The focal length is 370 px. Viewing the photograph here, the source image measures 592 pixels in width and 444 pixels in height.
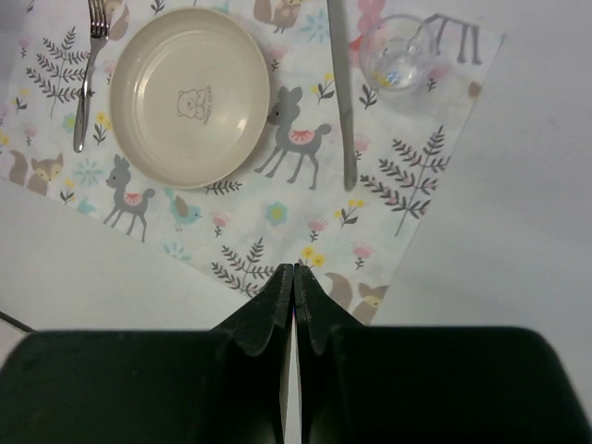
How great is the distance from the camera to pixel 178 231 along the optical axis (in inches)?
17.16

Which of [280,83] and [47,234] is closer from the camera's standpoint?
[280,83]

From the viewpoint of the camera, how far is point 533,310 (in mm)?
351

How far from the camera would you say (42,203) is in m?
0.481

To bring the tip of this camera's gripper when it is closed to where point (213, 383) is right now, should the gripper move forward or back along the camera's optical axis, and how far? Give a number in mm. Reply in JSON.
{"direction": "back", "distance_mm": 117}

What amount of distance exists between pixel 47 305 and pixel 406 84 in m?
0.528

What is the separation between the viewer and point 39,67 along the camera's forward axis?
47.2cm

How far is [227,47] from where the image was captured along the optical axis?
0.409m

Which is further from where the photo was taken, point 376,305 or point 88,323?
point 88,323

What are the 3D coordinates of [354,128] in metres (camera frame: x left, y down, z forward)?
(-0.065, -0.097, 0.381)

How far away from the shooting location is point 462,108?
356mm

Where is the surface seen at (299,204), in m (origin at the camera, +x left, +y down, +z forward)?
(-0.007, -0.017, 0.399)

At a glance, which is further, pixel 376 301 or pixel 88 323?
pixel 88 323

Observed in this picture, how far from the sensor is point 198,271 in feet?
1.418

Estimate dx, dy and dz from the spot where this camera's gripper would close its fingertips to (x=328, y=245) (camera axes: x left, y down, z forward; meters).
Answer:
(-0.039, 0.006, 0.245)

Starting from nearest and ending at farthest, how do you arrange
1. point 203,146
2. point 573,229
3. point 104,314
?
point 573,229, point 203,146, point 104,314

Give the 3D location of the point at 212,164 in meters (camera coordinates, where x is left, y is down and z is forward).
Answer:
(0.092, -0.065, 0.419)

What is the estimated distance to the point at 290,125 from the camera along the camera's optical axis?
0.397 m

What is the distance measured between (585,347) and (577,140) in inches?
7.70

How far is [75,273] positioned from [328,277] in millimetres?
334

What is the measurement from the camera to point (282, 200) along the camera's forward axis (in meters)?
0.404

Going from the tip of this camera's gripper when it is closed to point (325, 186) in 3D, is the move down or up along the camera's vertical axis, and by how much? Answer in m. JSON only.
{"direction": "up", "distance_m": 0.057}

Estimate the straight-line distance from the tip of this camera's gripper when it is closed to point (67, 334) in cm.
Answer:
11.8

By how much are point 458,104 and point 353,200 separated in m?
0.139

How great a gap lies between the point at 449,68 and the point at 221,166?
25.8 cm

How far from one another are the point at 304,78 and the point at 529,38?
8.56 inches

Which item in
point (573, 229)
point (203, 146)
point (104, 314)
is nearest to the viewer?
point (573, 229)
